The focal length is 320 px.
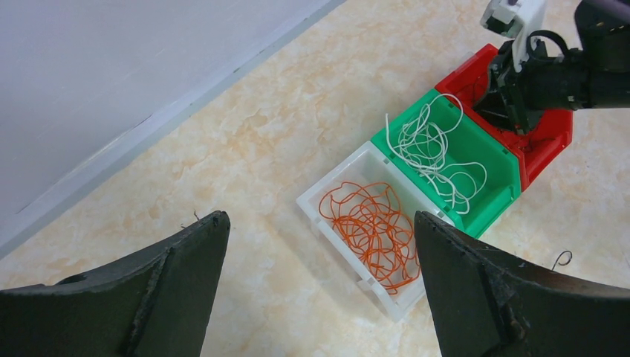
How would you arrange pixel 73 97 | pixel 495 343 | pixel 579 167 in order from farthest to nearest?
pixel 579 167 → pixel 73 97 → pixel 495 343

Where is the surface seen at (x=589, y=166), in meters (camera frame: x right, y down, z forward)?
(0.403, -0.018, 0.474)

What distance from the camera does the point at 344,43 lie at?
0.558m

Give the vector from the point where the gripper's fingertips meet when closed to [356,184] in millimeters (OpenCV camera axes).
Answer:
(50, -11, 293)

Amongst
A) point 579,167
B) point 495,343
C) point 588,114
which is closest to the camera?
point 495,343

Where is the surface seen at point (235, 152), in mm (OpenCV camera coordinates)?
(-128, -39, 484)

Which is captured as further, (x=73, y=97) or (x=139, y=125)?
(x=139, y=125)

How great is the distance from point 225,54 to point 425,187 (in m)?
0.383

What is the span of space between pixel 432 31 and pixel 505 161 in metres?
0.298

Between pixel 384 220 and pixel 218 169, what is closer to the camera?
pixel 384 220

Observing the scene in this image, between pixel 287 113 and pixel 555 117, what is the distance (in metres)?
0.383

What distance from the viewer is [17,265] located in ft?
1.397

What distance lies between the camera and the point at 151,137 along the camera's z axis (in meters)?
0.493

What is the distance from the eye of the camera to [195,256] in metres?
0.110

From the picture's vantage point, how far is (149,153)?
484 millimetres

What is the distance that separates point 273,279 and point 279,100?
0.274m

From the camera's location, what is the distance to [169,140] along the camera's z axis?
49.2cm

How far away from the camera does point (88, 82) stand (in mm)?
395

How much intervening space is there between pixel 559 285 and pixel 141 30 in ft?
1.563

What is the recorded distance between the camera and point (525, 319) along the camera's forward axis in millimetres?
67

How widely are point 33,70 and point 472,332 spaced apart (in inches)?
18.11

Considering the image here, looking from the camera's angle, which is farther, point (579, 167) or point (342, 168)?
point (579, 167)

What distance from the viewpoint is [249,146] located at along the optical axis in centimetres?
48.7

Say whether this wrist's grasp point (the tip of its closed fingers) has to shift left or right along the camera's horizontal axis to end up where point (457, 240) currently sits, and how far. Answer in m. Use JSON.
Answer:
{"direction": "right", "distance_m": 0.045}

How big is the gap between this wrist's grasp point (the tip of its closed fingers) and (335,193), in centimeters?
29.7

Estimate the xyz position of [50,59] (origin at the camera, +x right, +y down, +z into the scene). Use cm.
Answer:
(-29.5, -12.9, 34.6)

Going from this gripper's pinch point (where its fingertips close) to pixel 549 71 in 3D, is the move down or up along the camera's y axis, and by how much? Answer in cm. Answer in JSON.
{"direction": "up", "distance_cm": 12.8}
